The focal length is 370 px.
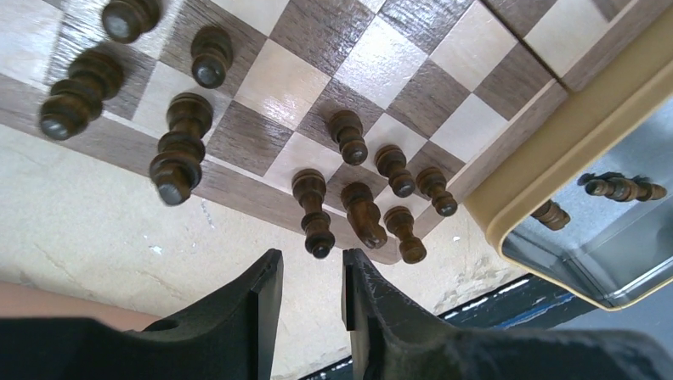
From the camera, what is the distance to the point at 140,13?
0.357 ft

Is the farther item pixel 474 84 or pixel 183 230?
pixel 183 230

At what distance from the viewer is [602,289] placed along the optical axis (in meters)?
0.291

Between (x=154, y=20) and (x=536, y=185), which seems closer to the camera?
(x=154, y=20)

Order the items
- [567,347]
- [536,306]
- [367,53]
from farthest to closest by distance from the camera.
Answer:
[536,306] → [367,53] → [567,347]

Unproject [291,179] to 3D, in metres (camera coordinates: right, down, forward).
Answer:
(-0.023, -0.005, 0.184)

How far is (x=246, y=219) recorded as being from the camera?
8.95 inches

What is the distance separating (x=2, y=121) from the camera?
14.1 cm

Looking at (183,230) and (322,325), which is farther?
(322,325)

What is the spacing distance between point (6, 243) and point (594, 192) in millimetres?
370

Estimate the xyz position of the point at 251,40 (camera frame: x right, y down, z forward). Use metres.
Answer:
(-0.033, -0.057, 0.139)

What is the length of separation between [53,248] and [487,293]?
0.340 meters

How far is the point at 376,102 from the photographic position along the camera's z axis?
0.166 meters

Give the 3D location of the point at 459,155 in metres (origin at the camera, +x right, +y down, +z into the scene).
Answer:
(0.065, -0.018, 0.195)

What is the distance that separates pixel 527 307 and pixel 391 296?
0.338m

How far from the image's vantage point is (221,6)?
0.428 feet

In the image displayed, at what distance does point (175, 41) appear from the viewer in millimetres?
135

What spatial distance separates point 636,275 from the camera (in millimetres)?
282

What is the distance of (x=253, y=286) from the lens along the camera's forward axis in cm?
9.9

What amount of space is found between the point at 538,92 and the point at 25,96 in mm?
221

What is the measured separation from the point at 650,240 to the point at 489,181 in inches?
7.21

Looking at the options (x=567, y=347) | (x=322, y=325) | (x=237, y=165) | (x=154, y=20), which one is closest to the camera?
(x=567, y=347)

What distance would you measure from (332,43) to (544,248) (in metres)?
0.256
